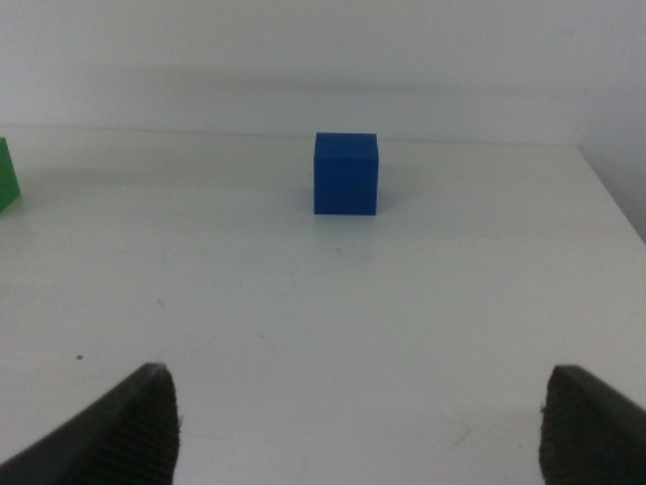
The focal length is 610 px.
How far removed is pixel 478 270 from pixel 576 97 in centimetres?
28.1

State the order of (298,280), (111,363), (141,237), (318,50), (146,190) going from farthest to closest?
(318,50)
(146,190)
(141,237)
(298,280)
(111,363)

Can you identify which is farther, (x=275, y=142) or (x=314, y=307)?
(x=275, y=142)

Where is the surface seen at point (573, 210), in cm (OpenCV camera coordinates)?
(21.0, -2.6, 51.2)

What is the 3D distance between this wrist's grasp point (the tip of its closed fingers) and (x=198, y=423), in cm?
20.8

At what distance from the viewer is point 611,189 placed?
656mm

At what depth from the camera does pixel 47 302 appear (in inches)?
15.33

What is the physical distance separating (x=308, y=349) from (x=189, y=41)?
0.383 metres

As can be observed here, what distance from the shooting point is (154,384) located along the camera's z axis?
0.340 ft

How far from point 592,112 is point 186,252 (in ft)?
1.415

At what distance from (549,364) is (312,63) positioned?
0.387m

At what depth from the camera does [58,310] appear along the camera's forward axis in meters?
0.382

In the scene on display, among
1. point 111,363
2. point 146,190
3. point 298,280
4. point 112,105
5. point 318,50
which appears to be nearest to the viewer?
point 111,363

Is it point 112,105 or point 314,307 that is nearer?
point 314,307

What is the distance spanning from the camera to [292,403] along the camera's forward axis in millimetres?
319

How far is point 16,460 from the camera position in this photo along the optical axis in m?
0.080

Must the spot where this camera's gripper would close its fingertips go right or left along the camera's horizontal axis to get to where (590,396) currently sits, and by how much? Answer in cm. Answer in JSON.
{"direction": "right", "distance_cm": 3.7}

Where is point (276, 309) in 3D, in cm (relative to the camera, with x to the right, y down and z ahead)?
(-3.0, 4.3, 38.8)

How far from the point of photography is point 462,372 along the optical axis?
341mm

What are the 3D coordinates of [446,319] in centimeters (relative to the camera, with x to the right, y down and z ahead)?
(7.7, 4.9, 38.1)

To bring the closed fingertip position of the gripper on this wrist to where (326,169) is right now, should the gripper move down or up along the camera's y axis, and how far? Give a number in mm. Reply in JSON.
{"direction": "up", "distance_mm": 90}

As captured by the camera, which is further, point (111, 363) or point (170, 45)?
point (170, 45)

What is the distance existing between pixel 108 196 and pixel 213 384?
0.255 m

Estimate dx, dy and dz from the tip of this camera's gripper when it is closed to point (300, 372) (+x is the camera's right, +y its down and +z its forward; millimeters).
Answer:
(-20, 40, 220)

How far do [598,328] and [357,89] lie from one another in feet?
1.139

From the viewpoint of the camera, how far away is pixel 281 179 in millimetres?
556

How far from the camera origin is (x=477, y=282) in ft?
1.369
